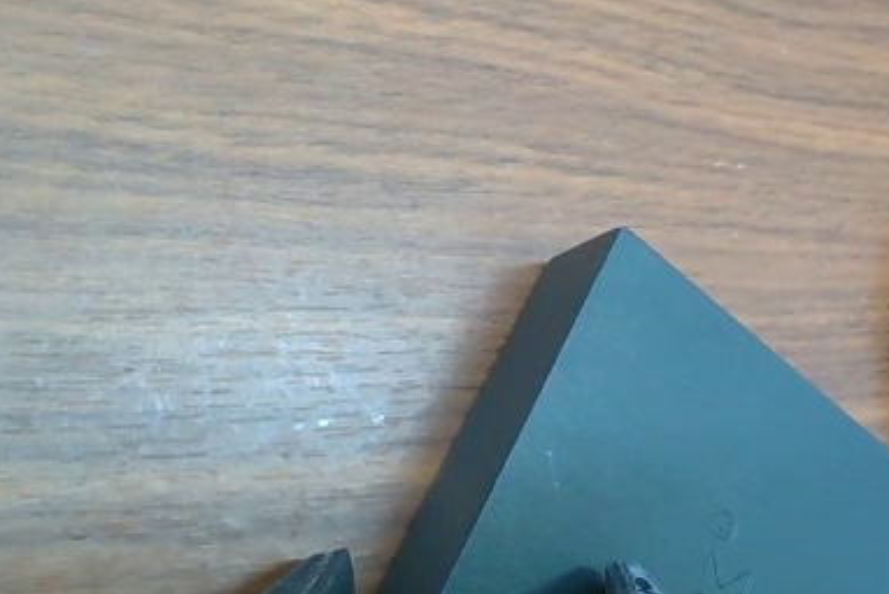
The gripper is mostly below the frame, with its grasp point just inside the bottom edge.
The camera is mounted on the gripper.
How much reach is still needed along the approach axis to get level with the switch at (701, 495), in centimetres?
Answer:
1.5
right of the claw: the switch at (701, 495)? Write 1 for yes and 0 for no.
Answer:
1
